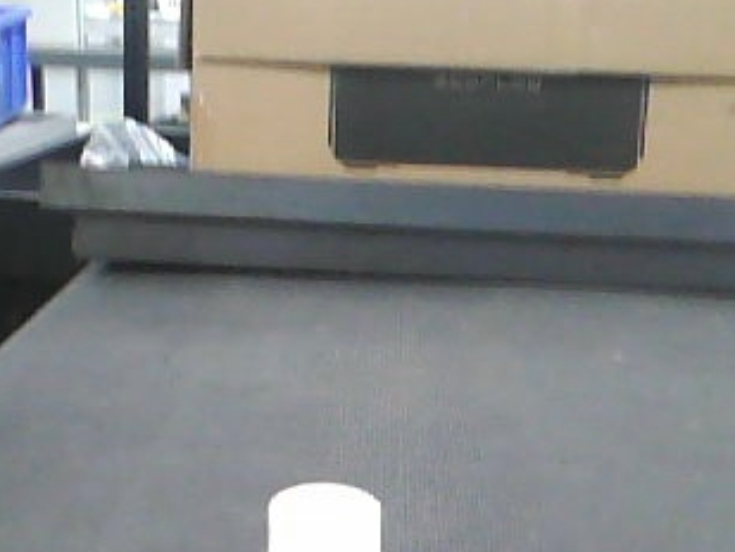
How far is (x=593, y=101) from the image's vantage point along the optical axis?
42.79 inches

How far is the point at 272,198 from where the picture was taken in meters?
0.97

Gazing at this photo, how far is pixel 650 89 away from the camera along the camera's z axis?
3.500ft

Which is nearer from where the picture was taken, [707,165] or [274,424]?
[274,424]

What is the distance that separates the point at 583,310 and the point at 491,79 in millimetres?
278

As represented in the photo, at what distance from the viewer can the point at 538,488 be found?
0.57 metres

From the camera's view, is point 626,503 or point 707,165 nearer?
point 626,503

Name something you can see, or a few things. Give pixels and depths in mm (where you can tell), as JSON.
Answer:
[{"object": "large cardboard box", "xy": [488, 36], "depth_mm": 1069}, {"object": "white-capped valve", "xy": [322, 524]}]

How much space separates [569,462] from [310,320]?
0.28 m

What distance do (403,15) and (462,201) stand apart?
0.20 m

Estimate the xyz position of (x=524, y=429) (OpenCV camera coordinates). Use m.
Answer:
(0.085, 0.083, 0.643)

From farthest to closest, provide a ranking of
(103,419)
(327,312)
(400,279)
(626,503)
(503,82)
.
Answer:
1. (503,82)
2. (400,279)
3. (327,312)
4. (103,419)
5. (626,503)

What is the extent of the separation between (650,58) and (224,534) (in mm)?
658

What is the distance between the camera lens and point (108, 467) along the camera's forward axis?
0.57m

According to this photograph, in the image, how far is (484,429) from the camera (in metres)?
0.64

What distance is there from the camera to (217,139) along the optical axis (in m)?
1.11

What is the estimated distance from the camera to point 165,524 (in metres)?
0.52

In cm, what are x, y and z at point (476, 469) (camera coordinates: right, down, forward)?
(5.4, 9.7, 59.0)
